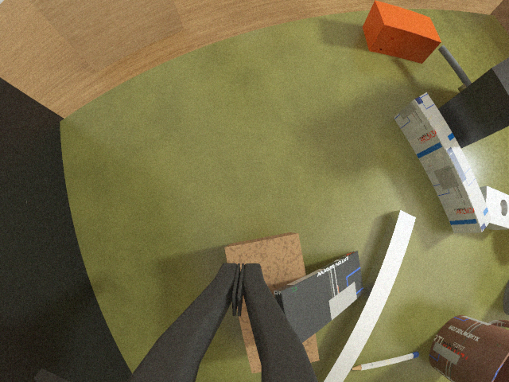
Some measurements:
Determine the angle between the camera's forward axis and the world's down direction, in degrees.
9
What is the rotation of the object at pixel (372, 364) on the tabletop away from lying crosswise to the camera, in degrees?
1
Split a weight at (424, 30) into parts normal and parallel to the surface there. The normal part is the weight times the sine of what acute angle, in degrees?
90
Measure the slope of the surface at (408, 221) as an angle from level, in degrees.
0
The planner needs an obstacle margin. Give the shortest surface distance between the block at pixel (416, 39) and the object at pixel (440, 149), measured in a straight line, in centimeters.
9.4
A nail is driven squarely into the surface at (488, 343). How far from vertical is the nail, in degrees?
89
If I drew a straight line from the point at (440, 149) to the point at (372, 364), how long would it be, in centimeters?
26.2
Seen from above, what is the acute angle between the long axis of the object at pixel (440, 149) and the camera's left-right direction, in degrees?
60
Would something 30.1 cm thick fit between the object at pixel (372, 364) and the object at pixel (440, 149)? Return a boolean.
False
